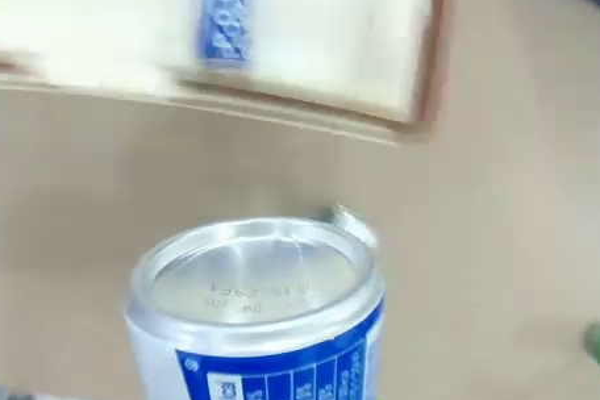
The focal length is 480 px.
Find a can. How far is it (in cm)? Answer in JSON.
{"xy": [255, 313], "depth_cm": 8.2}
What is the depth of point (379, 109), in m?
0.253
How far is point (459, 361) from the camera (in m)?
0.557
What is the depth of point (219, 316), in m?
0.082
